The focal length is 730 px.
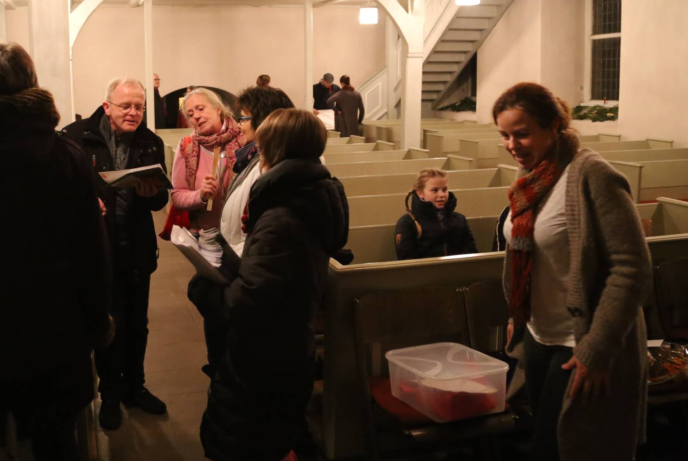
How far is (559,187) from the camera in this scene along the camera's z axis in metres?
1.98

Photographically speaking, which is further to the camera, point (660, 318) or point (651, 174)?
point (651, 174)

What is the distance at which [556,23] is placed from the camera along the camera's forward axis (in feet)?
39.3

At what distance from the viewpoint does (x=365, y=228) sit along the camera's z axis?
14.5ft

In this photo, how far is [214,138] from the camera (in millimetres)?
3432

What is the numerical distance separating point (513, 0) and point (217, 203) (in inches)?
424

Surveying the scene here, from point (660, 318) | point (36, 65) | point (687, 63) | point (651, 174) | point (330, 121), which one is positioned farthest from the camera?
point (330, 121)

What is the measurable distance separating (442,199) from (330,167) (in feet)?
7.39

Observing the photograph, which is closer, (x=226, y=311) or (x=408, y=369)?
(x=226, y=311)

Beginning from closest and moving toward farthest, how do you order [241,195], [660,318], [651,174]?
[241,195]
[660,318]
[651,174]

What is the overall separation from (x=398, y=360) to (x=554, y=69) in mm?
10111

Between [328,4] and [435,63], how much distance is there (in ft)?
10.8

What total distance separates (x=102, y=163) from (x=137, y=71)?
1354 cm

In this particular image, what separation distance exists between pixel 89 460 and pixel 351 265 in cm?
128

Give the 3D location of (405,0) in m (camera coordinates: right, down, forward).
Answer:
(0.80, -2.97, 9.43)

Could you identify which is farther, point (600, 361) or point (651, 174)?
point (651, 174)

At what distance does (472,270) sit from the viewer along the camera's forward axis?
11.0ft

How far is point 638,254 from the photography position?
1.85 metres

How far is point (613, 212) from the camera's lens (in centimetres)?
186

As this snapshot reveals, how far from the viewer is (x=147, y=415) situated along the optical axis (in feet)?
12.2

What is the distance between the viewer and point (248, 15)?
54.5 feet

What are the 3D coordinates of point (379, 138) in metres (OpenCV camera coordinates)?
(0.61, -1.55, 12.36)

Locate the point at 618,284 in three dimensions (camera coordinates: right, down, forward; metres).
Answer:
(0.70, 0.14, 1.85)
